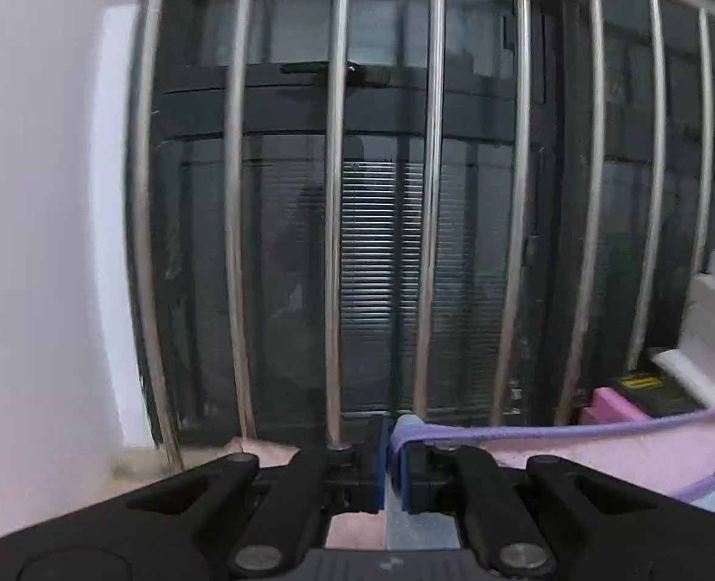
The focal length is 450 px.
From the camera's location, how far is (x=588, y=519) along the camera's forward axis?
6.1cm

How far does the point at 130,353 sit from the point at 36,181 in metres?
0.340

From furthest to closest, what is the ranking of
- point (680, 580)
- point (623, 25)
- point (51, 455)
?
point (623, 25) → point (51, 455) → point (680, 580)

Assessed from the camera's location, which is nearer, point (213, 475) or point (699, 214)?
point (213, 475)

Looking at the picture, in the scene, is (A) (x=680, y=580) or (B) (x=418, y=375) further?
(B) (x=418, y=375)

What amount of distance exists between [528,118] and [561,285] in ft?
0.968

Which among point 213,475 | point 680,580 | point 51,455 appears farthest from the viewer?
point 51,455

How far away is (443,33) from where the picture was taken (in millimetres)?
555

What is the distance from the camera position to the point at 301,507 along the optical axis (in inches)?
2.87

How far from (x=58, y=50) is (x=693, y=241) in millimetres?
1093

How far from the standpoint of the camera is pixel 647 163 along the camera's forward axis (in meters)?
0.693

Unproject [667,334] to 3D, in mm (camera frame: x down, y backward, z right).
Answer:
(76, -700, 575)

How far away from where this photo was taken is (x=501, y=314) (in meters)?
0.666

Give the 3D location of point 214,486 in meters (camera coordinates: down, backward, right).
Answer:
(0.037, -0.078, -0.028)

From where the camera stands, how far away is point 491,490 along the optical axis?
76mm

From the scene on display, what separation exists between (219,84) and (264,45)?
9.2 cm

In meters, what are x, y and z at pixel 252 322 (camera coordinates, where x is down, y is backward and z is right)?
(0.050, -0.700, -0.165)

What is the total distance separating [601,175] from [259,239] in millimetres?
541

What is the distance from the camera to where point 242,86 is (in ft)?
1.793

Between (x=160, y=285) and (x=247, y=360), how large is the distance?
0.682 ft

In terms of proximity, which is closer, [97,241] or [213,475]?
[213,475]

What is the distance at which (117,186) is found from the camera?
64.1cm

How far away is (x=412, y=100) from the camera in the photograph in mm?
668
